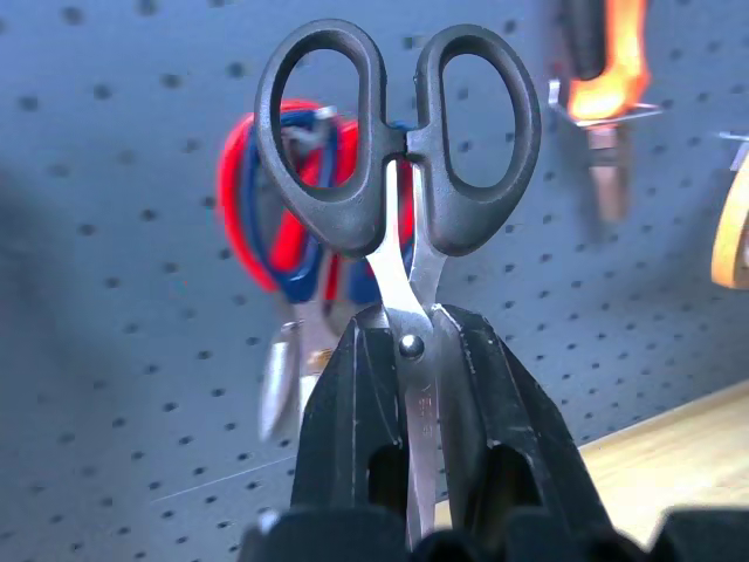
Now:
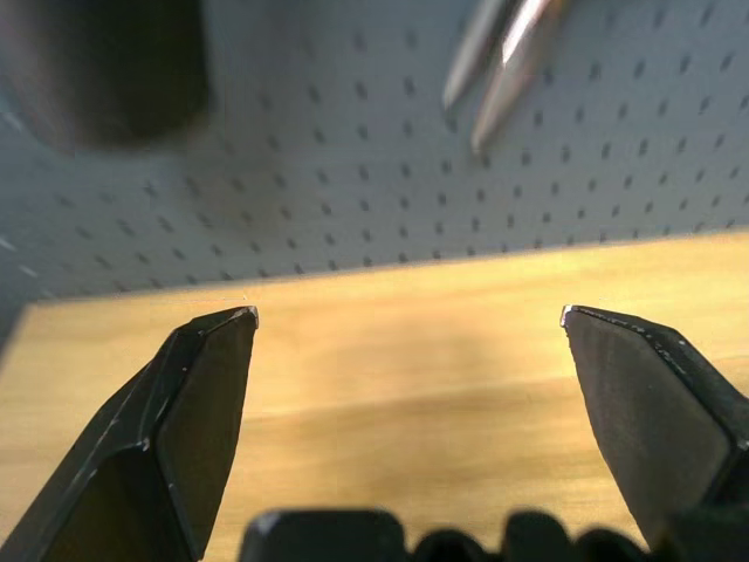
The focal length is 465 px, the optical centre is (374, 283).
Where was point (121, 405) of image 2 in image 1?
on the gripper
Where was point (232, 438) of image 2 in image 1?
on the gripper
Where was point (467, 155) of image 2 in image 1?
hidden
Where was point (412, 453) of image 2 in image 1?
out of view
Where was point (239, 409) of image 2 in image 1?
on the gripper
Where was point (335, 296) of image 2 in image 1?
out of view
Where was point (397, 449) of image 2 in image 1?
out of view
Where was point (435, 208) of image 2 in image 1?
hidden
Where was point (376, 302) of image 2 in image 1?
out of view
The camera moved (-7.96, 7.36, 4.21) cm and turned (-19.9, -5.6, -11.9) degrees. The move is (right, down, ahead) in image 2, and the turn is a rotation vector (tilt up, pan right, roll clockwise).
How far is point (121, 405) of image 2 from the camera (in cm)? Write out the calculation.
Match in image 1: it moves with the camera, so can't triangulate
Estimated depth ≈ 6.6 cm
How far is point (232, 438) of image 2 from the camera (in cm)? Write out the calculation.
Match in image 1: it moves with the camera, so can't triangulate
Estimated depth ≈ 8.7 cm
